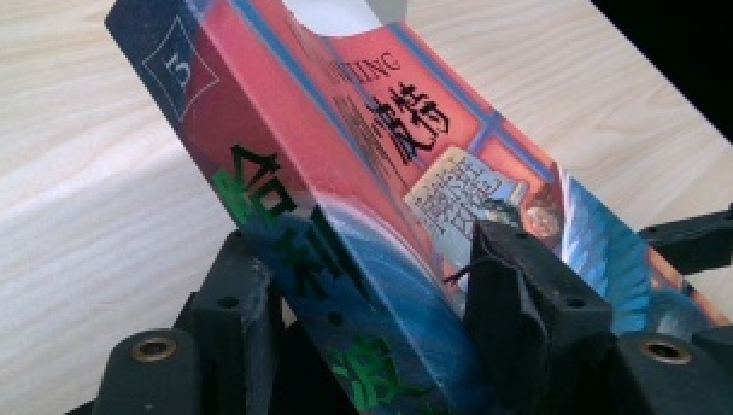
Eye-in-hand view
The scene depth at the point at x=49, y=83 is 21.4 cm.
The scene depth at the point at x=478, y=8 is 40.3 cm.
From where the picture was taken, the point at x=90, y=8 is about 24.4 cm away.
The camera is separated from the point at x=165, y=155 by 22.0 cm.
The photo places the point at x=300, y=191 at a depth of 8.3 cm.
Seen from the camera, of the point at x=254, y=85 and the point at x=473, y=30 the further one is the point at x=473, y=30.
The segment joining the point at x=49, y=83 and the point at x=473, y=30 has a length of 27.9 cm.
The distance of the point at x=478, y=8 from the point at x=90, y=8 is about 27.2 cm.
